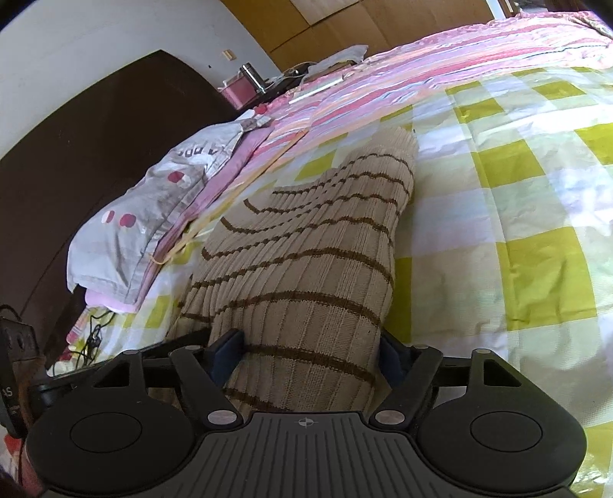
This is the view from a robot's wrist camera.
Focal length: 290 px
Could you check if the point at 224,43 is closer to the camera than 58 cm?
a: Yes
b: No
b
Which is farther from the spot the photo was taken from, the point at 110,343 or the point at 505,348?
a: the point at 110,343
b: the point at 505,348
a
Relative to the camera, is the point at 456,221 farther off than the point at 471,342?
a: Yes
b: No
a
how far is the point at 110,343 from the point at 456,221 in real life
a: 9.2 cm
b: 30.5 cm
c: 16.8 cm
d: 55.4 cm
d
In the actual world, the point at 224,43 is how far from the point at 318,362?
a: 207.6 cm
b: 127.3 cm
c: 338.7 cm
d: 552.7 cm
a
